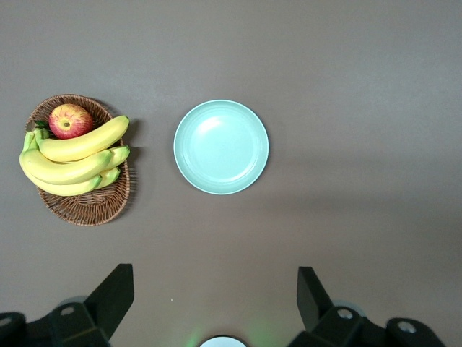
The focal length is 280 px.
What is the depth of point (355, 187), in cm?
62.5
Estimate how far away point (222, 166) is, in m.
0.609
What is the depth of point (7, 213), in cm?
64.1
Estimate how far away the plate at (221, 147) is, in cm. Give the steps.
Physical size ~ 20.1 cm
Opposite edges: (173, 147), (269, 147)
Apparent size = 269 - 173 = 96 px
Distance = focal length * physical size / apparent size = 280 * 20.1 / 96 = 58.6 cm
